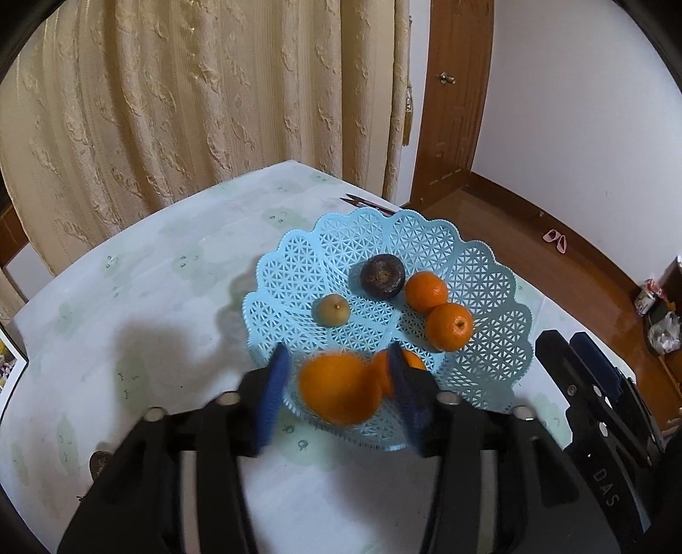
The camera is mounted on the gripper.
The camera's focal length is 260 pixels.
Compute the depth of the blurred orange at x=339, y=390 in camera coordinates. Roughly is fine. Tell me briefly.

Seen from the camera, the blurred orange at x=339, y=390 lies at a depth of 10 cm.

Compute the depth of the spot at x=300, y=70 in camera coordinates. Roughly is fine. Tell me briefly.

Seen from the camera, the spot at x=300, y=70 lies at a depth of 53 cm.

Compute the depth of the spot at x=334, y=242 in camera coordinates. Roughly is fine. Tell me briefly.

Seen from the camera, the spot at x=334, y=242 lies at a depth of 25 cm.

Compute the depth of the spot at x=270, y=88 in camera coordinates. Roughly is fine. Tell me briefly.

Seen from the camera, the spot at x=270, y=88 lies at a depth of 54 cm.

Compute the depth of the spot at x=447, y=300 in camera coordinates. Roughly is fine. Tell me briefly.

Seen from the camera, the spot at x=447, y=300 lies at a depth of 21 cm.

